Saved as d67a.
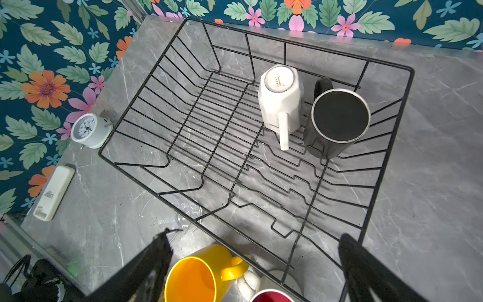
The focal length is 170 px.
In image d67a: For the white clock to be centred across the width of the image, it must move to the right.
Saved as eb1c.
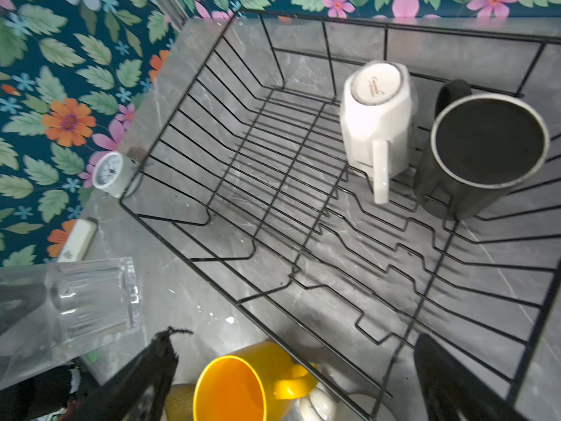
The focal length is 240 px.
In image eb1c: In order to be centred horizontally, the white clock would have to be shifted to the right.
